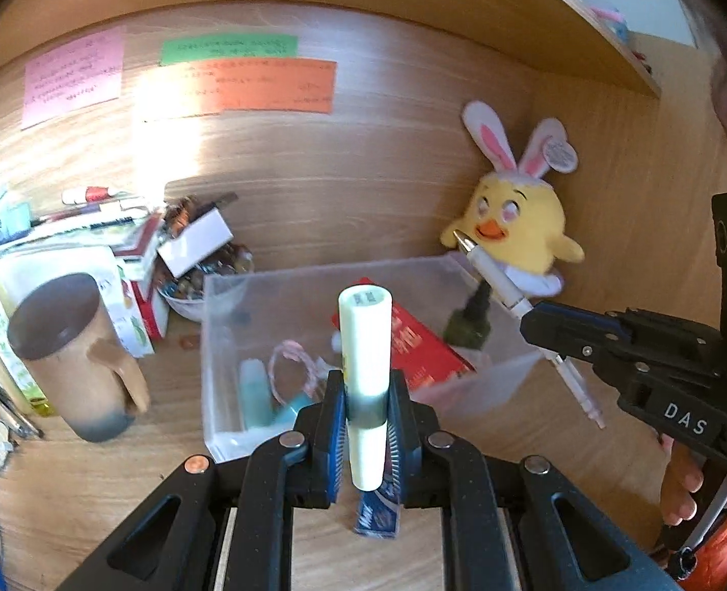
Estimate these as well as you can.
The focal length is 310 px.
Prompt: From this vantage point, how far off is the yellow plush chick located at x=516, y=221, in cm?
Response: 34.0

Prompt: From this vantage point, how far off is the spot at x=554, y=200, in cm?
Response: 33.5

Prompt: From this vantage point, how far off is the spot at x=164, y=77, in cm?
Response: 21.2

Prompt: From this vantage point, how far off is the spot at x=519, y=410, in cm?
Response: 26.4

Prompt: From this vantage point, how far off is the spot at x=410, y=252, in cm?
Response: 46.9

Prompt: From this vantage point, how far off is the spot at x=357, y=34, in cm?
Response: 26.1

